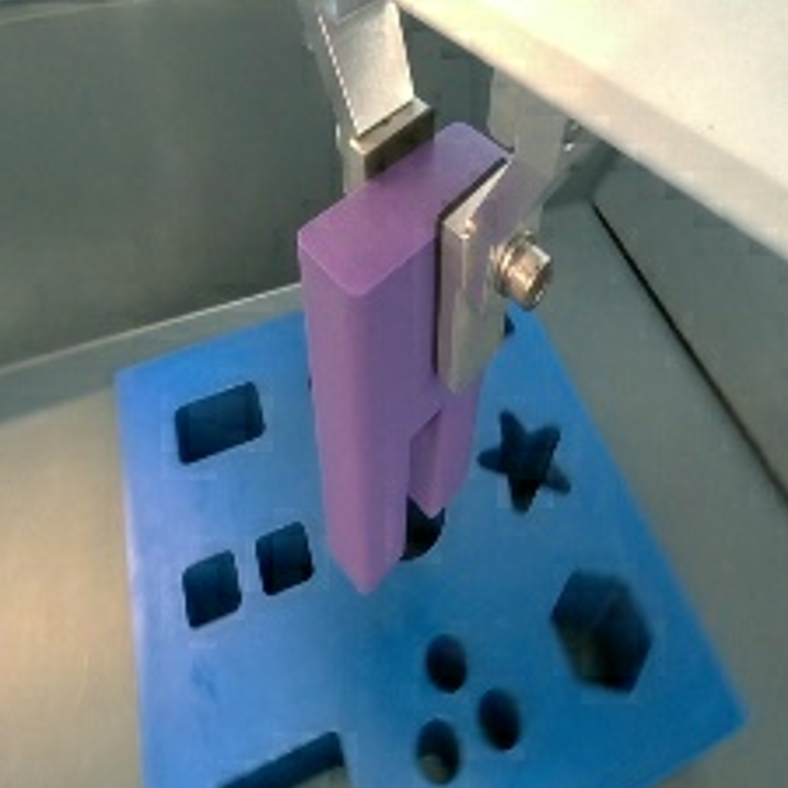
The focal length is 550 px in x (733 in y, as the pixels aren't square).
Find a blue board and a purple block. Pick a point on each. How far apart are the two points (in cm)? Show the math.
Blue board: pixel (537, 663), depth ≈ 22.7 cm
Purple block: pixel (390, 432), depth ≈ 14.5 cm
Difference across the image ≈ 9.5 cm
Depth difference = 22.7 - 14.5 = 8.2 cm
Total distance = √(difference across the image² + depth difference²) = √(9.5² + 8.2²) = 12.5 cm
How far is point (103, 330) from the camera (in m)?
0.364
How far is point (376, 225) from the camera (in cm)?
12.2
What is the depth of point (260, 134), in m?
0.343
